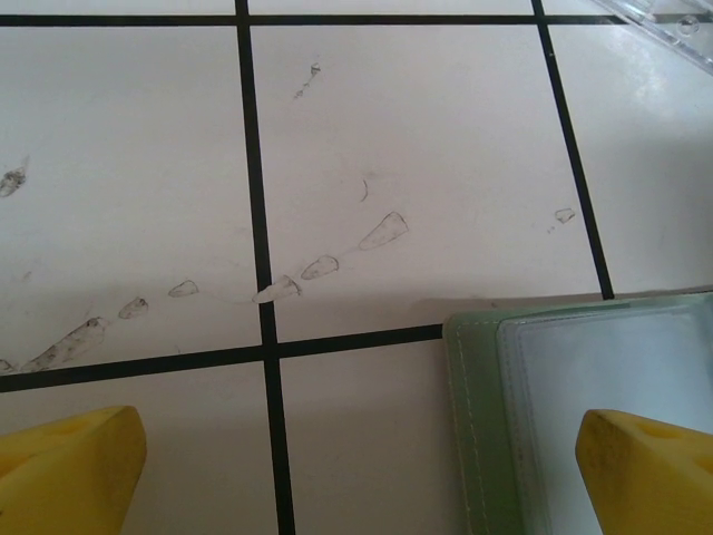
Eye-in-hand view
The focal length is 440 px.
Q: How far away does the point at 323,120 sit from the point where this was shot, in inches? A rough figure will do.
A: about 5 in
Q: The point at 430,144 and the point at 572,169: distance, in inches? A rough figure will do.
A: about 2 in
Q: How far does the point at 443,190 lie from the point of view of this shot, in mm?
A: about 130 mm
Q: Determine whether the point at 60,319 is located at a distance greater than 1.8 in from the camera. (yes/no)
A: yes
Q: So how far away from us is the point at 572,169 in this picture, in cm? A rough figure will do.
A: about 14 cm
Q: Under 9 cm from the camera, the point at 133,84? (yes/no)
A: no
